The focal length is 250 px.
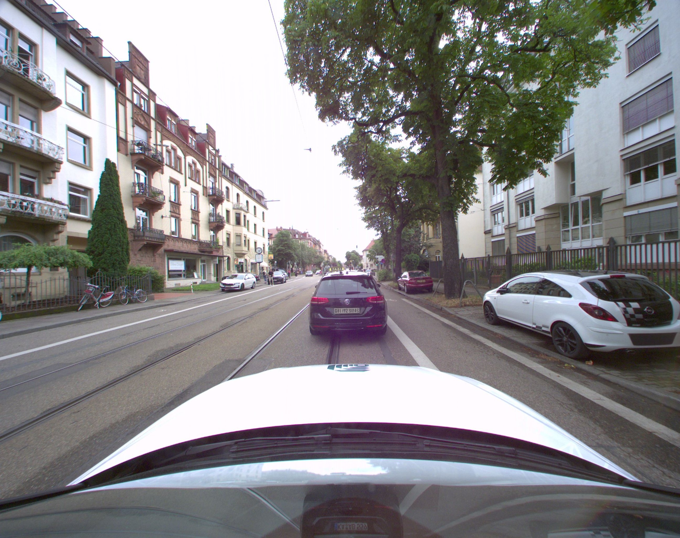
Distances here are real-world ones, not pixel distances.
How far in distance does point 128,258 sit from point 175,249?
43.9ft

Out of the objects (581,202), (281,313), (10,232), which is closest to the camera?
(281,313)

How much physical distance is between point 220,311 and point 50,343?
452 cm

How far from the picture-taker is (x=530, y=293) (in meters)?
5.38

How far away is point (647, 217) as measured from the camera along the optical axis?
40.4ft

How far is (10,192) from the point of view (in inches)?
519

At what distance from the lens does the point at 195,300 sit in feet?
51.9

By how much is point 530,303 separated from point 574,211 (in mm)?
18616

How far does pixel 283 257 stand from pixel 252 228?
25.8 meters

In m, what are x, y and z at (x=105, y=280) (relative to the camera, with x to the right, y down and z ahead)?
(-11.98, 0.66, 12.71)

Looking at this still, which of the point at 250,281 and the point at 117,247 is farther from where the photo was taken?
the point at 250,281

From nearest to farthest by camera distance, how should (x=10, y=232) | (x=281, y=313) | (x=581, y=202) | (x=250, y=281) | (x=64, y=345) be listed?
(x=64, y=345) → (x=281, y=313) → (x=10, y=232) → (x=581, y=202) → (x=250, y=281)

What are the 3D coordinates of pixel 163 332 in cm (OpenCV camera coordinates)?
(-481, 170, 674)

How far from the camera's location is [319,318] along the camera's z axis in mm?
5088

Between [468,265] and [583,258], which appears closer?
[583,258]

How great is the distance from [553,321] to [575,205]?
17446mm

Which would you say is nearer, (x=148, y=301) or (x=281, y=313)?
(x=281, y=313)

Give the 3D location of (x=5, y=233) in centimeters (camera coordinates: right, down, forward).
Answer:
(-1702, -168, 1275)

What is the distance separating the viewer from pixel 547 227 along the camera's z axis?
1837 centimetres

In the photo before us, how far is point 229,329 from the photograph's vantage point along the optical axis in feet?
22.3

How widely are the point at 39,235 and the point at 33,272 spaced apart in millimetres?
4575

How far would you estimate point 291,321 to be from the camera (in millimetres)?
7729

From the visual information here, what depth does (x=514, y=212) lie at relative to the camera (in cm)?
2188
